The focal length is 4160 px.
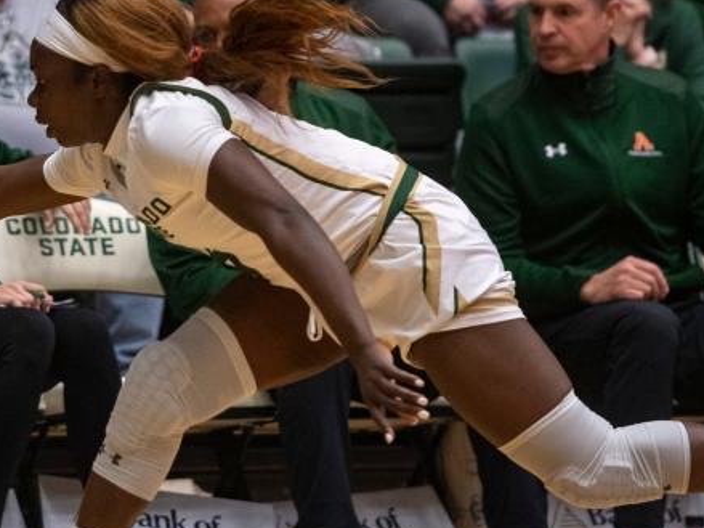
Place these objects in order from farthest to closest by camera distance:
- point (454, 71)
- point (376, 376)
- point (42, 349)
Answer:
point (454, 71) > point (42, 349) > point (376, 376)

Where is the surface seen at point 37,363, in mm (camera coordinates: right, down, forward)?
(-750, 237, 9911)

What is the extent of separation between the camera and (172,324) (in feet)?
39.3

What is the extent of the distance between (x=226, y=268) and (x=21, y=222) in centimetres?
72

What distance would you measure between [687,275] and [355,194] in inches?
149

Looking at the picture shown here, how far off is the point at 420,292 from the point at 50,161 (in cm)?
87

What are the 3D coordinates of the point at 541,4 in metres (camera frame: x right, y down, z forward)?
(0.50, -0.69, 11.07)

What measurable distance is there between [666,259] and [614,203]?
276 millimetres

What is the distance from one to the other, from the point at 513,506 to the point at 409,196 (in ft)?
9.55

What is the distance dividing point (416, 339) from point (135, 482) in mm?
591

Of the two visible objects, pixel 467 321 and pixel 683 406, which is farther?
pixel 683 406

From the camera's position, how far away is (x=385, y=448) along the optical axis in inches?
491

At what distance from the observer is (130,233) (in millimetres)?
11362

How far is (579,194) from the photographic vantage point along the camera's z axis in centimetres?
1110

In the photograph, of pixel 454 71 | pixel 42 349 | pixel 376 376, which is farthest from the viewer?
pixel 454 71

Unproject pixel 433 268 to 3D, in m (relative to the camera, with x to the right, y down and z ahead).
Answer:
(0.15, 0.01, 7.64)

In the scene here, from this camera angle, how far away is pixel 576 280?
1064 centimetres

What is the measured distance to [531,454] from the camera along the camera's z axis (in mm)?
7901

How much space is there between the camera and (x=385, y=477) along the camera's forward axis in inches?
490

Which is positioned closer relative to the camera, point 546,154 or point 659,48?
point 546,154

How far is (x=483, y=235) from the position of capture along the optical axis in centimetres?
791

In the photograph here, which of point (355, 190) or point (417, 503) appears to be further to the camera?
point (417, 503)

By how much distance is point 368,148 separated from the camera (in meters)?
7.89
